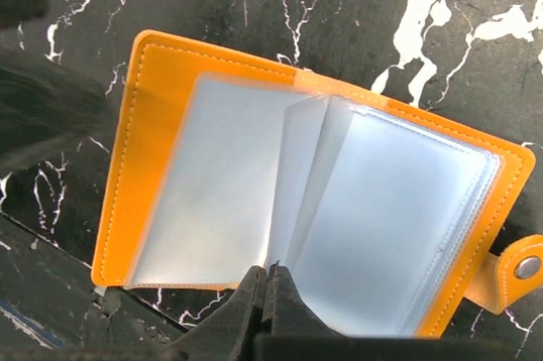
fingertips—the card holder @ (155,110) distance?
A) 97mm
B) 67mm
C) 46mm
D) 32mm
B
